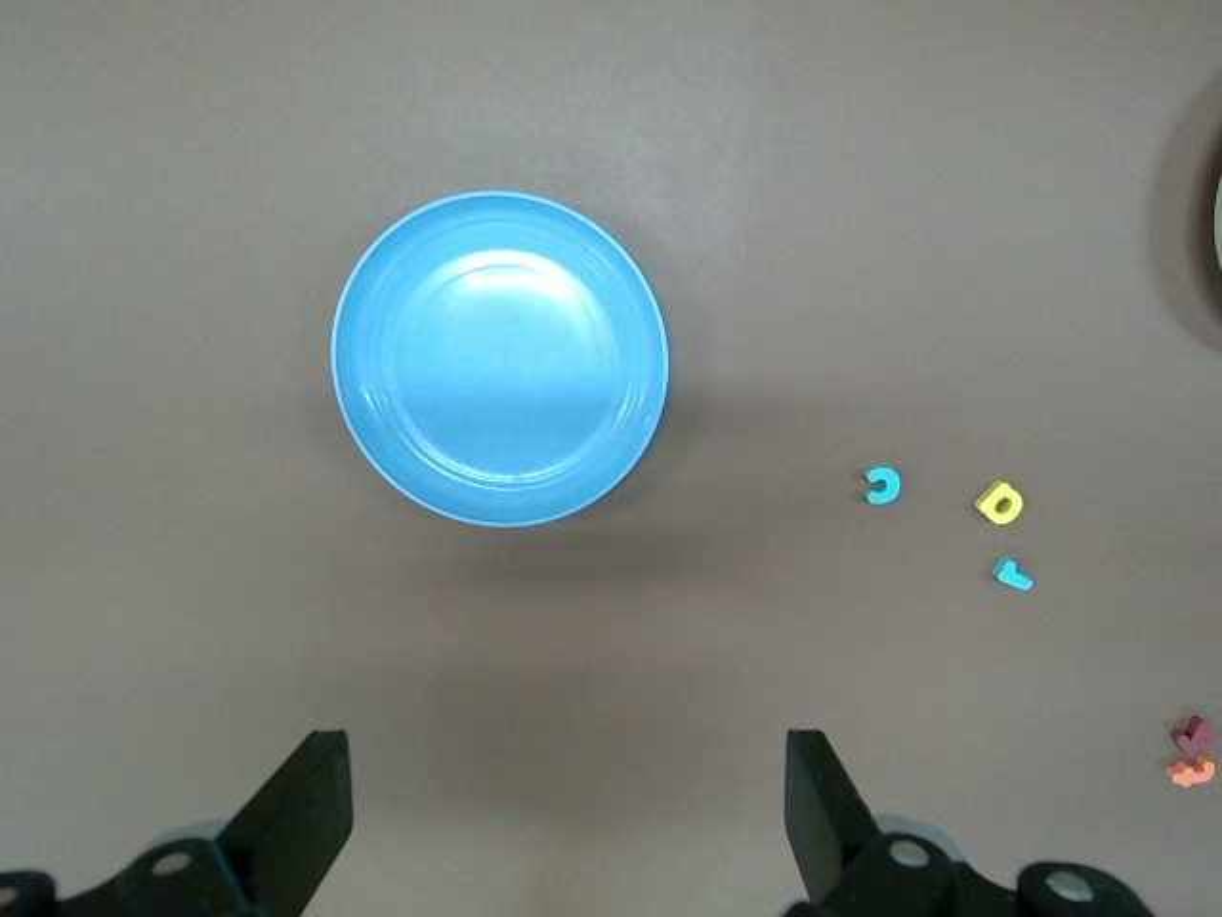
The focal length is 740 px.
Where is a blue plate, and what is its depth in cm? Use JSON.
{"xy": [499, 342], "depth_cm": 45.5}
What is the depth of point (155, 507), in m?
0.481
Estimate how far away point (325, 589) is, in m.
0.498
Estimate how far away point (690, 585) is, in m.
0.502
